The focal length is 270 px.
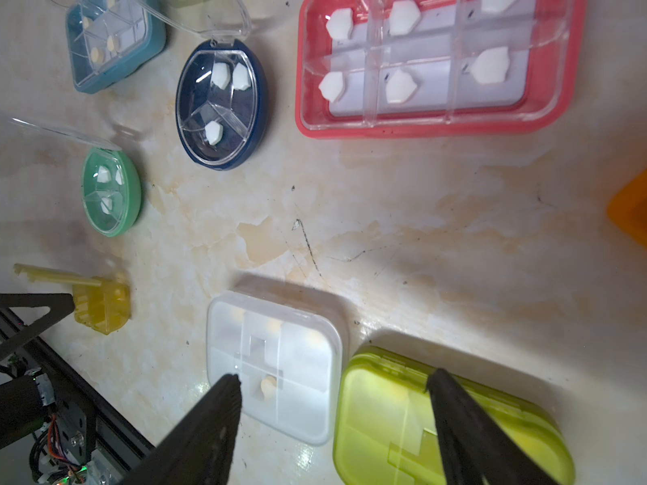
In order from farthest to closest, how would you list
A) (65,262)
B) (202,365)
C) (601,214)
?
1. (65,262)
2. (202,365)
3. (601,214)

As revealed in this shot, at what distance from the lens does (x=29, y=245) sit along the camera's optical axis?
37.4 centimetres

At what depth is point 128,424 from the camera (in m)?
0.296

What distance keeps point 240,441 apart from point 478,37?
281mm

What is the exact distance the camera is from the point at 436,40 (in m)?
0.122

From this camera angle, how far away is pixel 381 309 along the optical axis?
15.3 cm

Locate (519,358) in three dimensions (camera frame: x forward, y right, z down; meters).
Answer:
(0.123, 0.091, 0.050)

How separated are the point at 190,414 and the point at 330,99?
0.459 ft

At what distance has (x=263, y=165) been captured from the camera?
0.182 m

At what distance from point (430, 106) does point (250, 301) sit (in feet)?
0.479

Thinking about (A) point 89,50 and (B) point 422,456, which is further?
(A) point 89,50

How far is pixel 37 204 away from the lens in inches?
13.80

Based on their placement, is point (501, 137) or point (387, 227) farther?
point (387, 227)

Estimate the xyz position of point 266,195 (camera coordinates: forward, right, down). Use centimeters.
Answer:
(18.3, -3.8, -2.9)

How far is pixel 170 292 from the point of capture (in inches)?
9.42

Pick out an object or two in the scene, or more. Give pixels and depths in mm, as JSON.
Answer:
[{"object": "closed white rectangular plastic pillbox", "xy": [275, 365], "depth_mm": 165}, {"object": "closed lime rectangular plastic pillbox", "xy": [385, 412], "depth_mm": 135}]

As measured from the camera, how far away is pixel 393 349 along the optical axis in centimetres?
15.2

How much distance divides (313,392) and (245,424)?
0.093 m
